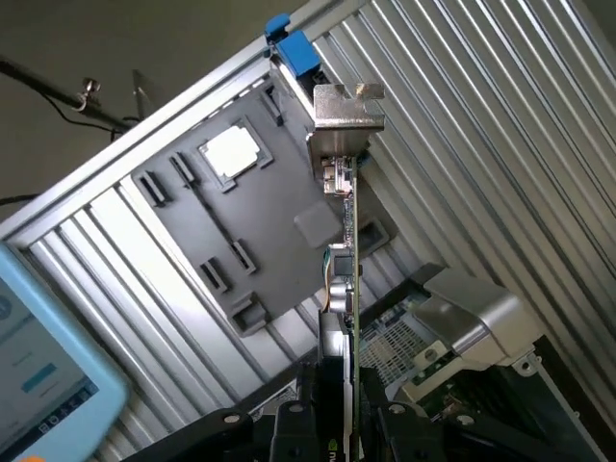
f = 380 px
**Question:** Can you measure the spot at [148, 279] to the spot at [28, 37] (inches)? Leave out the unit.
**Answer:** 48.9

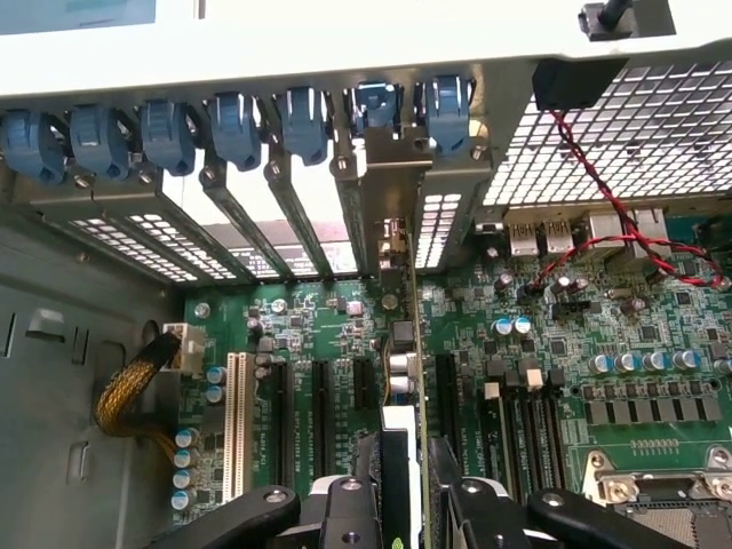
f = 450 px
**Question:** Can you measure the spot at [125, 337] to the spot at [174, 132] (inches)? Leave out the unit.
**Answer:** 4.4

